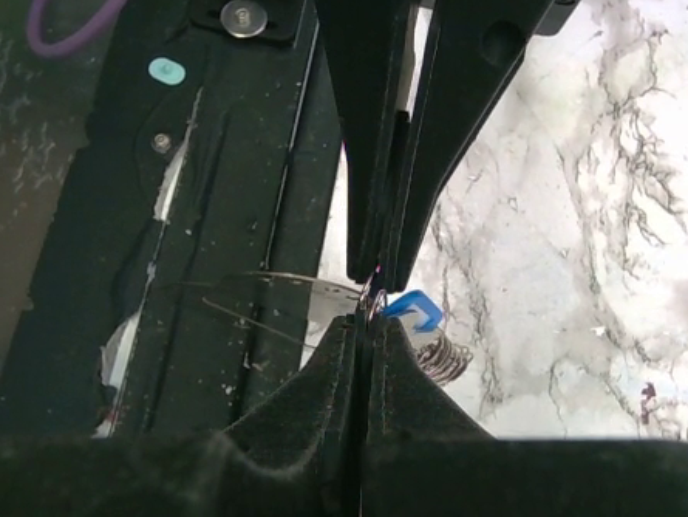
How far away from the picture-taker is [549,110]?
15.89 inches

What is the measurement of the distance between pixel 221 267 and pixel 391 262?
0.22m

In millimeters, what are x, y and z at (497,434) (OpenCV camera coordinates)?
(88, 100, 341)

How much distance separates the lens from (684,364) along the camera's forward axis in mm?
356

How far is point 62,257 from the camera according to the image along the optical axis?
0.36 meters

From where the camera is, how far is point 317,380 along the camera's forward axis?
0.10 m

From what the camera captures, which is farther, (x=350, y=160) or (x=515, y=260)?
(x=515, y=260)

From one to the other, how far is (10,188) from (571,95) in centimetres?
36.1

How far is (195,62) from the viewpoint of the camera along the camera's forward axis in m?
0.40

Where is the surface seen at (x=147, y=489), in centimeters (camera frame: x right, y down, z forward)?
(-1.0, 1.2, 3.2)

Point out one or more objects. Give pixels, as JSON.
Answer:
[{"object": "keyring", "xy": [439, 359]}]

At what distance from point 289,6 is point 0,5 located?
0.601 feet

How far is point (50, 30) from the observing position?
15.71 inches

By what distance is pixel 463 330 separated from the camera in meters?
0.36

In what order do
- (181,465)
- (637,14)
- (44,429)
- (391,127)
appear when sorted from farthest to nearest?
(637,14) > (44,429) > (391,127) > (181,465)

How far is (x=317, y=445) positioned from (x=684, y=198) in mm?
397

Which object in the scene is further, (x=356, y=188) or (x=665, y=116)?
(x=665, y=116)

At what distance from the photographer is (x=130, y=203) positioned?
368 millimetres
